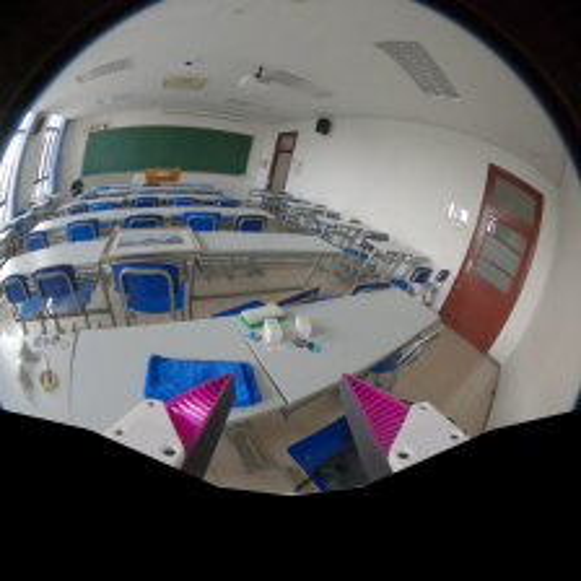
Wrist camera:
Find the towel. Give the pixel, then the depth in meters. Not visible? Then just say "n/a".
(188, 379), 0.51 metres

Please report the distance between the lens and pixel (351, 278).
3.60 metres.

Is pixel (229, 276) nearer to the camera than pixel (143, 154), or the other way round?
Pixel (229, 276).

